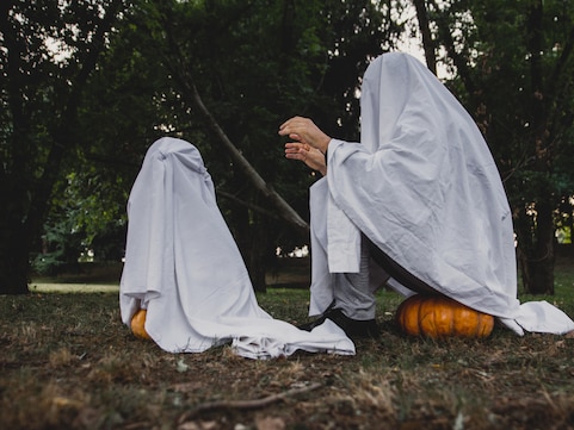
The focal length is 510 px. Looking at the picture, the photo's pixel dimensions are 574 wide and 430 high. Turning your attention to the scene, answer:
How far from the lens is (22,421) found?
184cm

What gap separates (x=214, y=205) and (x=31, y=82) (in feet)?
16.1

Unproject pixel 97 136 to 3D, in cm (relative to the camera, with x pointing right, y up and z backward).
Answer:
(-364, 151, -1007)

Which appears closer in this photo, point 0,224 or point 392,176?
point 392,176

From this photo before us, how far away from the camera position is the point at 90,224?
15.9 m

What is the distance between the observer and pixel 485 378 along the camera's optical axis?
2590 millimetres

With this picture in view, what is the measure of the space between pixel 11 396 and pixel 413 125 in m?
2.91

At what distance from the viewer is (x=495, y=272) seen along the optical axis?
12.6ft

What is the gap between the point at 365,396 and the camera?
2.18m

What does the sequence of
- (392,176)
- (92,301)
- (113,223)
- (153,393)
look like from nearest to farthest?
(153,393)
(392,176)
(92,301)
(113,223)

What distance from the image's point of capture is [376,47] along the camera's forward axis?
14339 millimetres

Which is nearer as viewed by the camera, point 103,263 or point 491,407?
point 491,407

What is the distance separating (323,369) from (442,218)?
1.46 m

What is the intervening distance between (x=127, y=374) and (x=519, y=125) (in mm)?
11015

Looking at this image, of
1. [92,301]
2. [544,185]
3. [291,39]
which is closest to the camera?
[92,301]

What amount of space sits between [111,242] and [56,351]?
828 inches

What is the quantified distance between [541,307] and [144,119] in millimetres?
8027

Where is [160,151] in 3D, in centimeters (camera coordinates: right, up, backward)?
(-104, 52, -428)

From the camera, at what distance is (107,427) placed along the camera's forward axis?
6.12 feet

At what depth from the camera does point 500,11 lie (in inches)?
377

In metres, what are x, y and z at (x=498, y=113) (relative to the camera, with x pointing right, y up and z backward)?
(4.61, 2.22, -10.93)

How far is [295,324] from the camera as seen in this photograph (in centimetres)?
485

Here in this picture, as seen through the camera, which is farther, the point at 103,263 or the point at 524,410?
the point at 103,263
